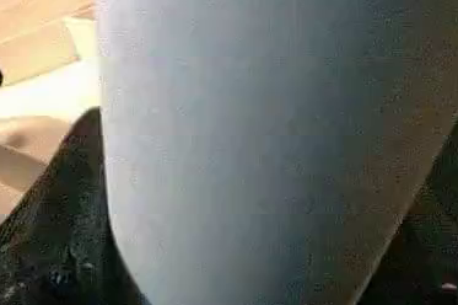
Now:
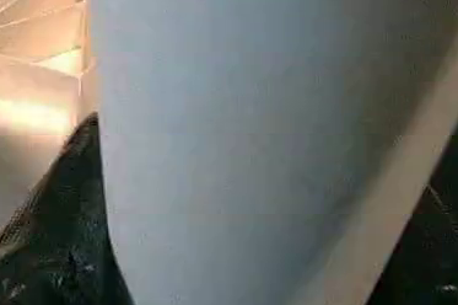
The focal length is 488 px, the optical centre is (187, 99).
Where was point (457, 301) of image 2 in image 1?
on the gripper
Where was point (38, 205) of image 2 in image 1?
on the gripper
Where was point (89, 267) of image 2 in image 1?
on the gripper
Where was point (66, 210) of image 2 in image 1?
on the gripper
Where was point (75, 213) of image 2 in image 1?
on the gripper
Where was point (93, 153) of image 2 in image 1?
on the gripper
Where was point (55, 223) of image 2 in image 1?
on the gripper
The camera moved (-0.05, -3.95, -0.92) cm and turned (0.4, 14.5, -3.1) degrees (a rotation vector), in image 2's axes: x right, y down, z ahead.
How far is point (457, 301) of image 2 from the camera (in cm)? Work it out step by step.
In image 1: it moves with the camera, so can't triangulate
Estimated depth ≈ 5.9 cm
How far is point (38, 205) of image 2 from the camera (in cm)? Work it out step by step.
In image 1: it moves with the camera, so can't triangulate
Estimated depth ≈ 6.8 cm
